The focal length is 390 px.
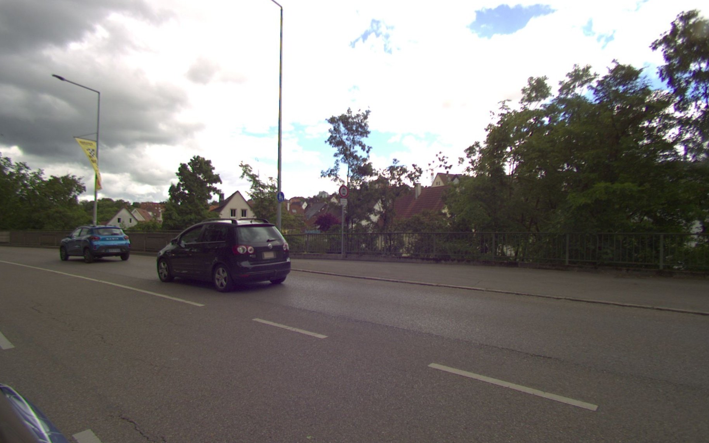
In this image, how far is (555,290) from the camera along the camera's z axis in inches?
319

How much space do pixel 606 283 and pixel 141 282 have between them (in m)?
11.6

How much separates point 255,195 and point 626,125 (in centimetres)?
2045

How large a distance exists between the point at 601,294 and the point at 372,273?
5.50 metres

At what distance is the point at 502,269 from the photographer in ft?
41.7

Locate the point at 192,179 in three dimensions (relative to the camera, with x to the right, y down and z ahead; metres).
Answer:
(-12.58, -3.18, 29.75)

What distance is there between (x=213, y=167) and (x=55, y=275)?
70.8 feet

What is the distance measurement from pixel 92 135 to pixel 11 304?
22403 mm

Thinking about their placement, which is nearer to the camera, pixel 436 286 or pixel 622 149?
pixel 436 286

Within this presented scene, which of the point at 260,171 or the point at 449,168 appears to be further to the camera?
the point at 260,171

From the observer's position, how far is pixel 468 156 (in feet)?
73.1

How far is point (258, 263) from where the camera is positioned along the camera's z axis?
7.43m

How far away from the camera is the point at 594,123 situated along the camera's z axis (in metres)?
13.3

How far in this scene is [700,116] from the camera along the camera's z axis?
11670 millimetres

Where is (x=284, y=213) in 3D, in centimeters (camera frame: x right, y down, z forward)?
(-576, -61, 3170)

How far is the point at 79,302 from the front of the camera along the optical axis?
24.4 ft

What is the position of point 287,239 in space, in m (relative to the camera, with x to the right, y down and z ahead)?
(-1.36, 0.36, 7.83)

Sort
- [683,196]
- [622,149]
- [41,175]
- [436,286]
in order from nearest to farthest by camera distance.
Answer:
[436,286] < [683,196] < [622,149] < [41,175]

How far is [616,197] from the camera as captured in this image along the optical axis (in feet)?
39.8

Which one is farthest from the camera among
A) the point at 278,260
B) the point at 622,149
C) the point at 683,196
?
the point at 622,149

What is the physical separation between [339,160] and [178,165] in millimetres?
15774

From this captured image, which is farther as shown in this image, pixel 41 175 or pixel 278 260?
pixel 41 175

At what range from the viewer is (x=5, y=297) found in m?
8.03
